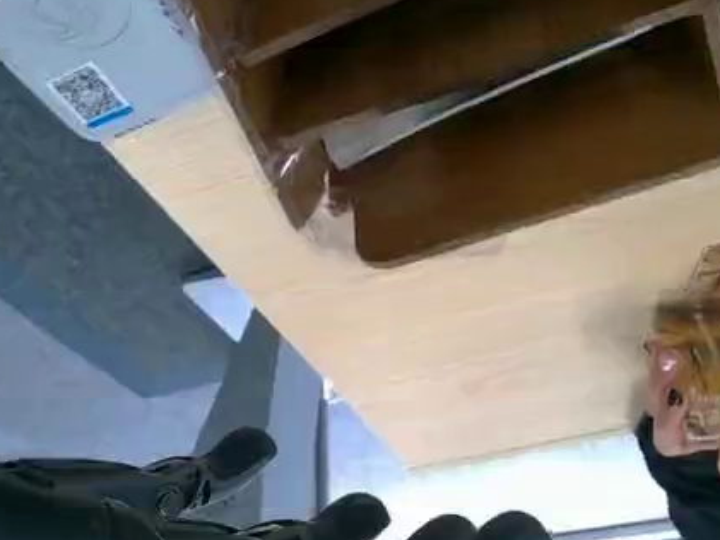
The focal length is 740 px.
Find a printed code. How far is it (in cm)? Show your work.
Location: (82, 88)
Endpoints: (70, 72), (110, 121)
Apparent size = √((110 − 70)² + (121 − 72)²) = 63 px
Real size ≈ 2.3 cm
Distance = focal length × real size ÷ apparent size = 740 × 2.3 ÷ 63 = 27.0 cm
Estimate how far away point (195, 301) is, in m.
1.650
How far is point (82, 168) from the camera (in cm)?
133.5
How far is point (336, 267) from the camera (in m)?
0.420
